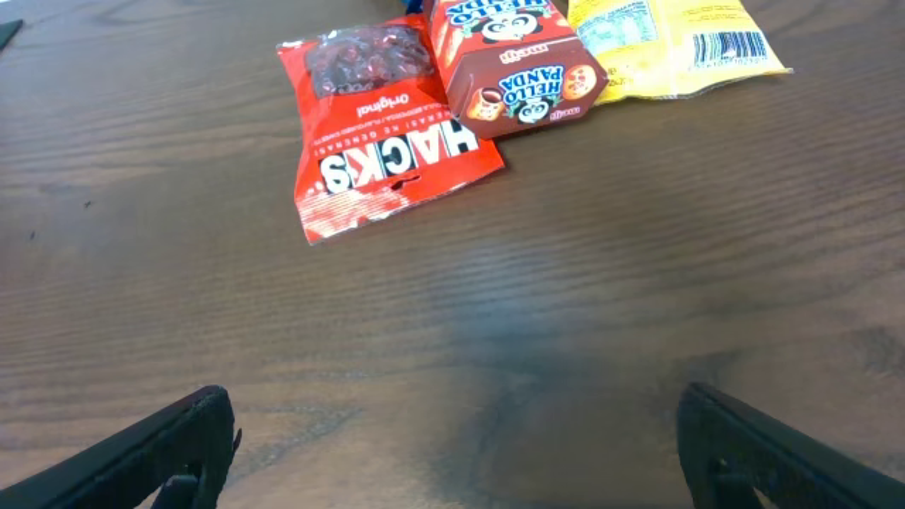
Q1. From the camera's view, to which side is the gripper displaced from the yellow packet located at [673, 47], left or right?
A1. left

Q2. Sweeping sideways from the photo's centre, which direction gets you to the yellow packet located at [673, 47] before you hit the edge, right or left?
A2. right

